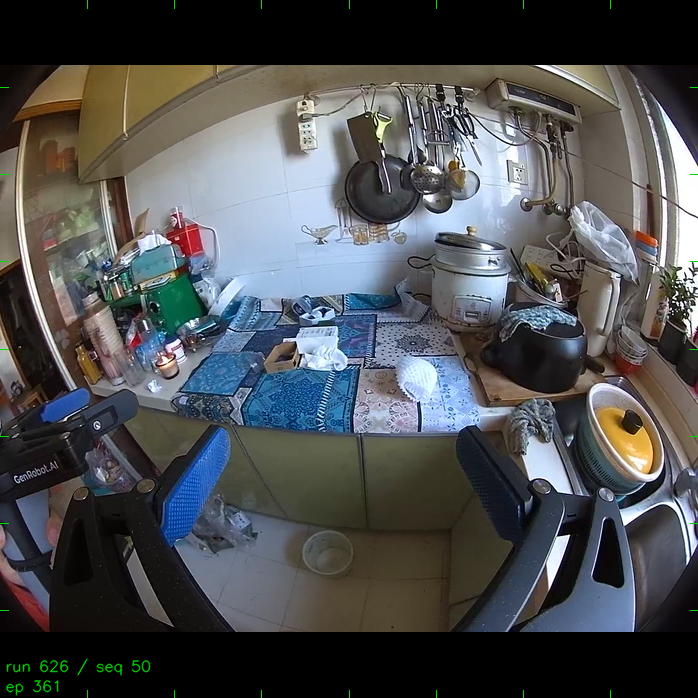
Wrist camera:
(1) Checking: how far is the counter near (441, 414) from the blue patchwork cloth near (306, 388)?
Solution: Roughly 30.7 cm in a straight line.
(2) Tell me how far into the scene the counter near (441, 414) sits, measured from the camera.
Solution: 49.7 cm.
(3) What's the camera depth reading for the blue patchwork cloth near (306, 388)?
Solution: Roughly 61.8 cm from the viewpoint.
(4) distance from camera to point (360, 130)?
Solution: Depth: 60.5 cm.
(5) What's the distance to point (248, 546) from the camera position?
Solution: It's 89.1 cm away.
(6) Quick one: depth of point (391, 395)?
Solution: Close to 56.3 cm.
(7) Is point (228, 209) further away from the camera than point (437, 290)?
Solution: Yes
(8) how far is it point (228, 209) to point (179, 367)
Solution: Around 61.7 cm, point to point.
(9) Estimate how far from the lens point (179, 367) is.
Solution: About 73.7 cm.
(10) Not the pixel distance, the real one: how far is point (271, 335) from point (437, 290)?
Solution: Roughly 55.0 cm.
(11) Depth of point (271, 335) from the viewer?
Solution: I'd say 87.6 cm.
